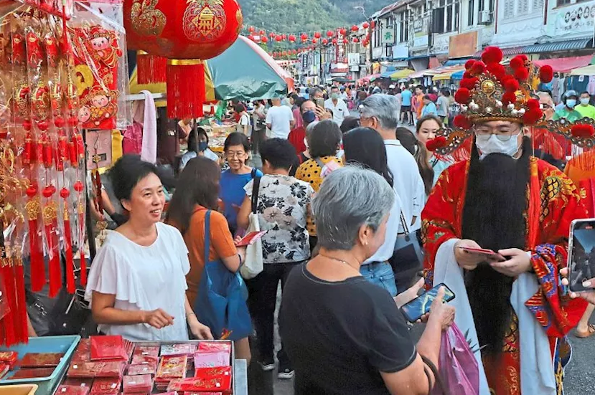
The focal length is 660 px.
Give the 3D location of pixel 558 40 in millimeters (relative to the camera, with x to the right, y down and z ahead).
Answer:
(8797, -5327, 23073)

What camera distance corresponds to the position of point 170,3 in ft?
11.6

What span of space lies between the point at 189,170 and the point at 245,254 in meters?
0.71

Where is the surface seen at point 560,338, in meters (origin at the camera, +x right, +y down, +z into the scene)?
(1.18, 0.63, 3.07)

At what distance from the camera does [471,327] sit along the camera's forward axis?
298 cm

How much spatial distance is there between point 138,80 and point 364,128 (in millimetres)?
1545

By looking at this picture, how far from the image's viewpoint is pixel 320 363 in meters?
2.17

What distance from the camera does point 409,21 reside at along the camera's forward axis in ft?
150

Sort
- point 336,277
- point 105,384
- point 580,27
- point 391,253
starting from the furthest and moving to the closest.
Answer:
point 580,27, point 391,253, point 105,384, point 336,277

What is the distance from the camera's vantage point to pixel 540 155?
6088 mm

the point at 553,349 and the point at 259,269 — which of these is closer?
the point at 553,349

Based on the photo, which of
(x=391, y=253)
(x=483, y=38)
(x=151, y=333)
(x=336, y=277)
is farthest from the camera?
(x=483, y=38)

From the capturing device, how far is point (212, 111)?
1138 centimetres

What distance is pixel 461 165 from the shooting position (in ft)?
10.7

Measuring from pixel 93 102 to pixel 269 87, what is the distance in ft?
19.9

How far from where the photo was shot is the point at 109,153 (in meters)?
3.33

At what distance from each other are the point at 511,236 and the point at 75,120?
195 centimetres

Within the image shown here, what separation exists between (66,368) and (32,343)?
0.88ft

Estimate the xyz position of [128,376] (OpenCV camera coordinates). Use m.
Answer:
(-0.69, 0.74, 2.65)

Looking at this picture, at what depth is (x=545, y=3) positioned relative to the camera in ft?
77.7

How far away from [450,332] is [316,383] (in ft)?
1.90

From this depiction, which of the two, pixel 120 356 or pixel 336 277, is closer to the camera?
pixel 336 277

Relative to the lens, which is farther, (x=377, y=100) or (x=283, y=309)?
(x=377, y=100)
